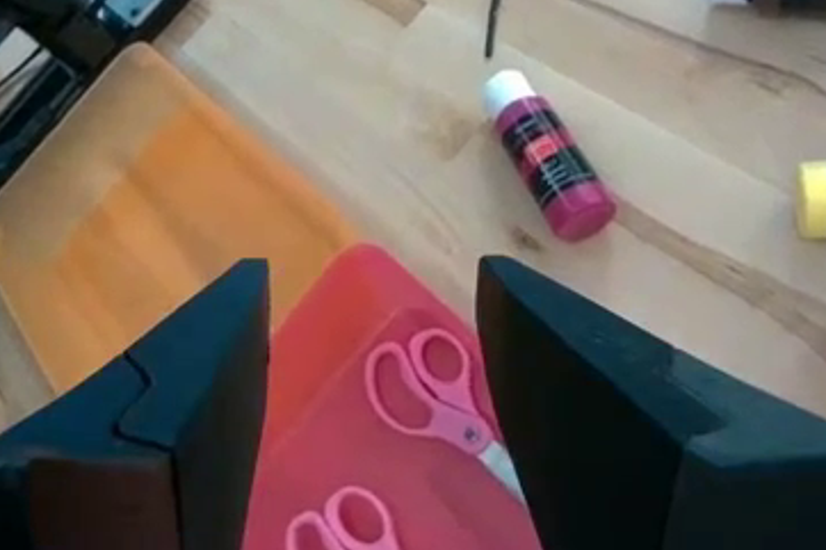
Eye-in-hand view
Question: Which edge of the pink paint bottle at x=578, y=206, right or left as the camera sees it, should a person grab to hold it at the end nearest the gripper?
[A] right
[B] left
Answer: [B]

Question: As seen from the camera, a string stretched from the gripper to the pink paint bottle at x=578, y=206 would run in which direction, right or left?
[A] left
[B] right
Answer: [B]

